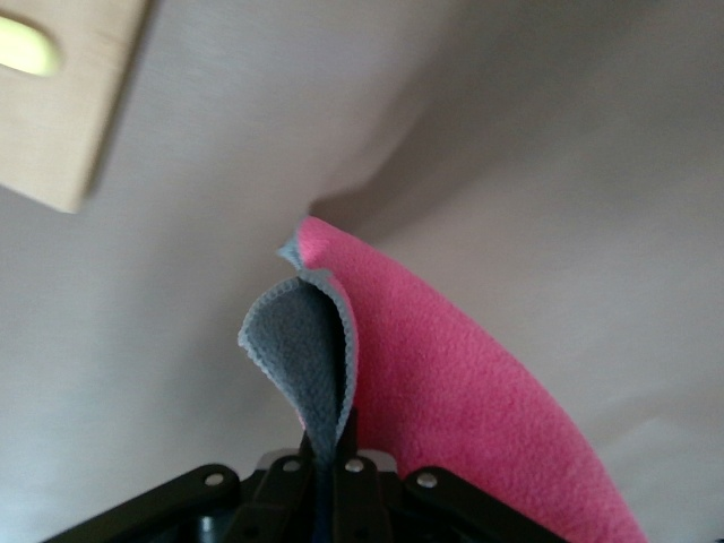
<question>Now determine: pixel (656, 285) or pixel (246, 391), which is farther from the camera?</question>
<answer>pixel (246, 391)</answer>
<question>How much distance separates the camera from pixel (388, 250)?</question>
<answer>304 millimeters</answer>
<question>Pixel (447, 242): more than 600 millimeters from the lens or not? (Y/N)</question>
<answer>N</answer>
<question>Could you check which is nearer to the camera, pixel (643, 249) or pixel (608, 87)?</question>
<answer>pixel (608, 87)</answer>
